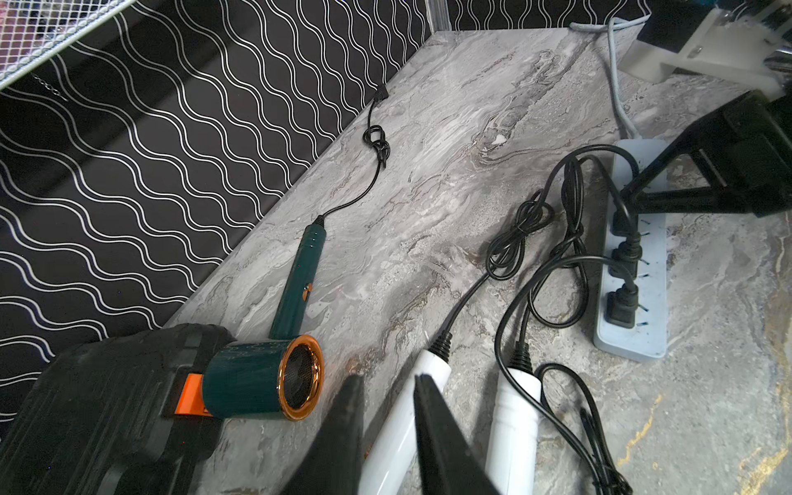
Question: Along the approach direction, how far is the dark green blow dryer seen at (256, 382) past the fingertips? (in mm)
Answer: approximately 115 mm

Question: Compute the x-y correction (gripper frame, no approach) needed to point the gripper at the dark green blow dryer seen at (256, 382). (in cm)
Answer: 12.7 cm to the left / 15.1 cm down

